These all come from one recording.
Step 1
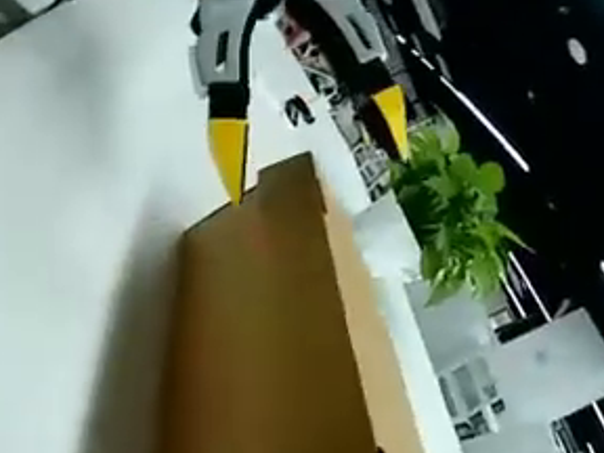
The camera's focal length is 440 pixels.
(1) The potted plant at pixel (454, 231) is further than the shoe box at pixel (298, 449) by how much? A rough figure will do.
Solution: 632 mm.
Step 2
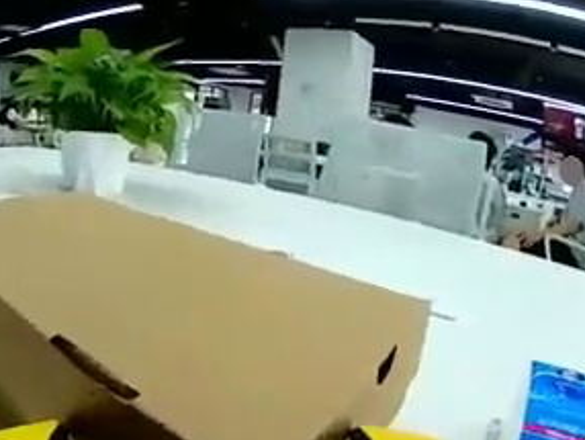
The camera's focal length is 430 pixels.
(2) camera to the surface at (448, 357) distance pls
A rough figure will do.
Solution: 365 mm.
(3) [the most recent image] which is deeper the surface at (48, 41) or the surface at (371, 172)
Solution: The surface at (48, 41).
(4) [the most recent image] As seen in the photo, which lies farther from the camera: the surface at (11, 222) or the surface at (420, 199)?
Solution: The surface at (420, 199).
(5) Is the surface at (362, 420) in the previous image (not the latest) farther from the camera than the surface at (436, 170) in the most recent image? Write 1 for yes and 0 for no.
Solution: 0
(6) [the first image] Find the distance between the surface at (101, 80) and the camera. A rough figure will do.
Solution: 297 mm.
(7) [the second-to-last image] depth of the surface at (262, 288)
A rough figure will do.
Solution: 225 mm.
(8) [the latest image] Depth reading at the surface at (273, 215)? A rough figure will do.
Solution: 857 mm.
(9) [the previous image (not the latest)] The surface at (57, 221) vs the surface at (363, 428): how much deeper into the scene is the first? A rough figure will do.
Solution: 61 mm.
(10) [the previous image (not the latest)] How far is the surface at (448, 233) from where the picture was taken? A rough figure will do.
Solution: 772 mm.
